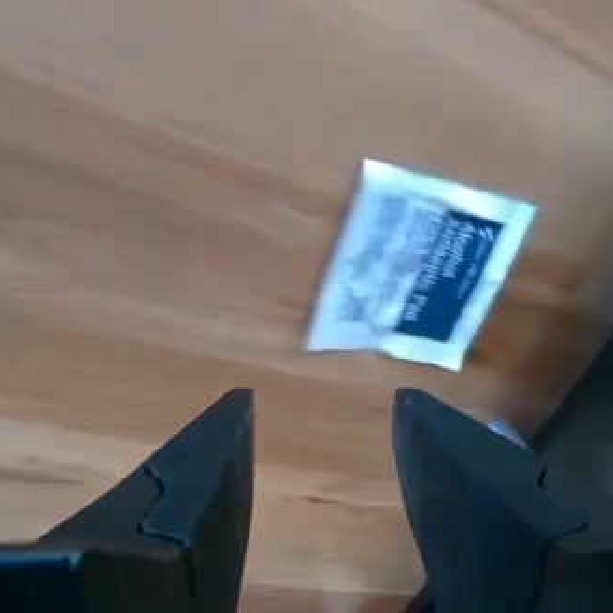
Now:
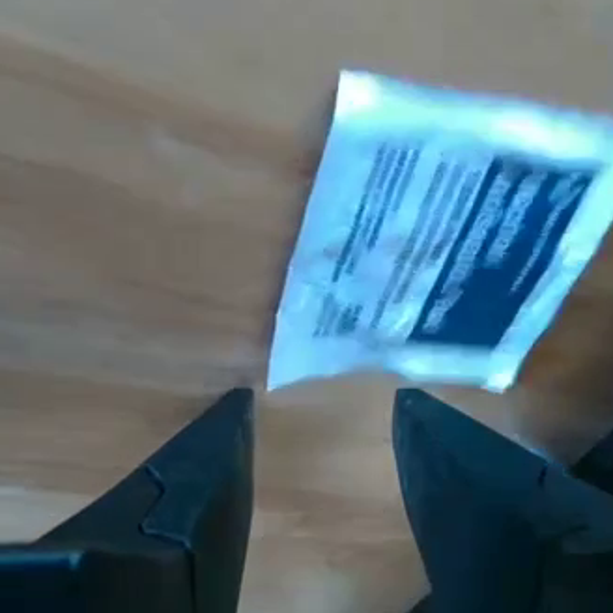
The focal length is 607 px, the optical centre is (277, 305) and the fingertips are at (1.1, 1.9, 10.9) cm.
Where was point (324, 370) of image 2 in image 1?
[342, 346]
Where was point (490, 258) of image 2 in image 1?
[445, 274]
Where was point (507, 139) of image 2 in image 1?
[454, 201]
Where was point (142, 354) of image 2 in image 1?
[226, 332]
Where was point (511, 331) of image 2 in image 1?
[457, 327]
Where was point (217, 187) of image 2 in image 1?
[292, 222]
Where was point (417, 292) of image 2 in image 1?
[401, 294]
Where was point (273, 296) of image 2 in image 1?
[315, 292]
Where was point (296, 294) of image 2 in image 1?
[329, 290]
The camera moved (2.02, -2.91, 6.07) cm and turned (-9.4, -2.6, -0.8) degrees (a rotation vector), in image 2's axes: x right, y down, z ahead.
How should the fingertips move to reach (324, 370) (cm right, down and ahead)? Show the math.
Match in image 1: (342, 346)
Lens distortion: small
Corrected for the turn = (342, 346) rotated by (9.4, 2.6, 0.8) degrees = (370, 247)
Parallax in y = 247 − 370 = -123 px
Pixels from centre = 247 − 305 = -58 px
Depth = (focal length × move down − pixels from centre × move ahead) ÷ parallax = (607 × (-2.91) − (-58) × 6.07) ÷ (-123) = (-1766.37 − (-352.06)) ÷ (-123) = -1414.31 ÷ (-123) = 11.5 cm
Right of the camera = (x − centre x) × depth ÷ focal length = (324 − 277) × 11.5 ÷ 607 = 0.9 cm
Down from the camera = (y − centre y) × depth ÷ focal length = (370 − 305) × 11.5 ÷ 607 = 1.2 cm
Offset = (right, down, depth) − fingertips = (0.9, 1.2, 11.5) − (1.1, 1.9, 10.9) = (-0.2, -0.7, 0.6) cm
If I closed now, would that point be between the fingertips? maybe
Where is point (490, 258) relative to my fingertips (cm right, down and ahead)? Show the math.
Match in image 1: (445, 274)
Lens distortion: small
Corrected for the turn = (445, 274) rotated by (9.4, 2.6, 0.8) degrees = (480, 174)
Parallax in y = 174 − 258 = -84 px
Pixels from centre = 174 − 305 = -131 px
Depth = (focal length × move down − pixels from centre × move ahead) ÷ parallax = (607 × (-2.91) − (-131) × 6.07) ÷ (-84) = (-1766.37 − (-795.17)) ÷ (-84) = -971.2 ÷ (-84) = 11.6 cm
Right of the camera = (x − centre x) × depth ÷ focal length = (490 − 277) × 11.6 ÷ 607 = 4.1 cm
Down from the camera = (y − centre y) × depth ÷ focal length = (258 − 305) × 11.6 ÷ 607 = -0.9 cm
Offset = (right, down, depth) − fingertips = (4.1, -0.9, 11.6) − (1.1, 1.9, 10.9) = (3.0, -2.8, 0.7) cm
If I closed now, would that point be between the fingertips? no
